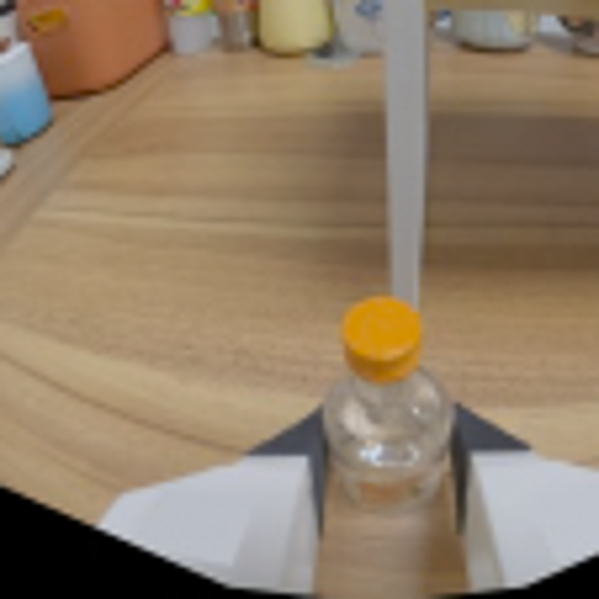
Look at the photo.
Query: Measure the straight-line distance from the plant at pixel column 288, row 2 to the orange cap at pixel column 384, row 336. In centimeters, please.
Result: I'd say 49.5 cm.
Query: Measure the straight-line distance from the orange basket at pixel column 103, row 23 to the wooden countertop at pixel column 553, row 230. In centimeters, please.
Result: I'd say 52.9 cm.
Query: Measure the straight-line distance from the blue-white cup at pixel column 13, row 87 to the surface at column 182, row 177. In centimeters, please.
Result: I'd say 27.4 cm.
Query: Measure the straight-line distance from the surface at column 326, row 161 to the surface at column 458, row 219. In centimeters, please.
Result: I'd say 11.5 cm.
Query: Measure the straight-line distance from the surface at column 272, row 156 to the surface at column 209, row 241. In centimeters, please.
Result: I'd say 10.1 cm.
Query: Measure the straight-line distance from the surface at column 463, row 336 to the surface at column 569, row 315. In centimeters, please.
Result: I'd say 5.7 cm.
